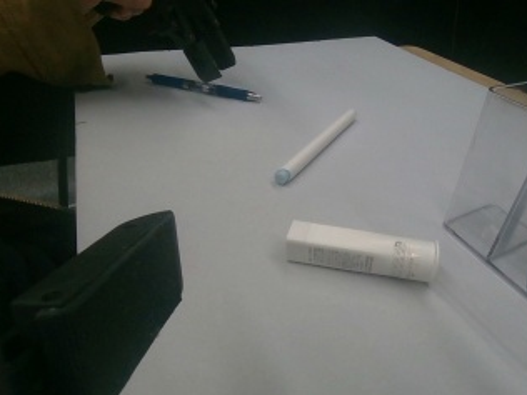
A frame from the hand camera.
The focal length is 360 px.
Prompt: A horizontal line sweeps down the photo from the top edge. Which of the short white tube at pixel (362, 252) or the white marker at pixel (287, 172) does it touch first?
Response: the white marker

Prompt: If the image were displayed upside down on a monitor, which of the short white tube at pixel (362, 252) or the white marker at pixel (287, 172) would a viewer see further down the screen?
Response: the white marker

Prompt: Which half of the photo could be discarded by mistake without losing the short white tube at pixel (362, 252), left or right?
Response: left

